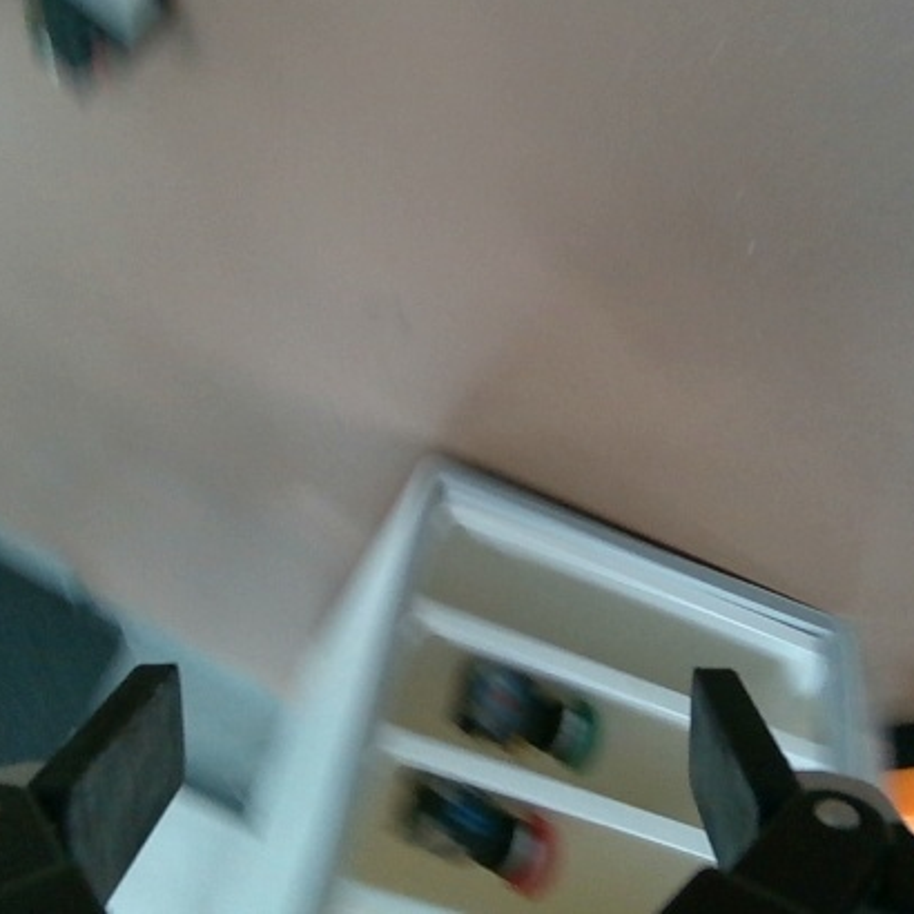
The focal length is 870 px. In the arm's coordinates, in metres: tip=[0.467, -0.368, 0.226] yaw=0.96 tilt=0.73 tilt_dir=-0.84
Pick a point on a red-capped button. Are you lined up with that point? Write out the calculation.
Red-capped button: pixel (480, 834)
Where the gripper would land, going straight down: (578, 116)
Offset right in the picture ≈ -0.012 m
Offset up in the picture ≈ -0.292 m
Picture right, in the arm's axes = (cos(yaw), sin(yaw)) = (cos(0.96), sin(0.96)) = (0.574, 0.819)
Picture up, in the arm's axes = (-sin(yaw), cos(yaw)) = (-0.819, 0.574)
Move = offset right · picture right + offset up · picture up = -0.012 · (0.574, 0.819) + (-0.292) · (-0.819, 0.574) = (0.232, -0.177) m
Target = tip + move = (0.467, -0.368) + (0.232, -0.177) = (0.699, -0.545) m
Length of the move = √(0.232² + (-0.177)²) = 0.292 m
Lined up (within 0.02 m)? 0.292 ≥ 0.02, so no
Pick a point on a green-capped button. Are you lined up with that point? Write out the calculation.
Green-capped button: pixel (529, 707)
Where the gripper would land, going straight down: (578, 116)
Offset right in the picture ≈ 0.001 m
Offset up in the picture ≈ -0.302 m
Picture right, in the arm's axes = (cos(yaw), sin(yaw)) = (cos(0.96), sin(0.96)) = (0.574, 0.819)
Picture up, in the arm's axes = (-sin(yaw), cos(yaw)) = (-0.819, 0.574)
Move = offset right · picture right + offset up · picture up = 0.001 · (0.574, 0.819) + (-0.302) · (-0.819, 0.574) = (0.248, -0.173) m
Target = tip + move = (0.467, -0.368) + (0.248, -0.173) = (0.715, -0.541) m
Length of the move = √(0.248² + (-0.173)²) = 0.302 m
Lined up (within 0.02 m)? 0.302 ≥ 0.02, so no
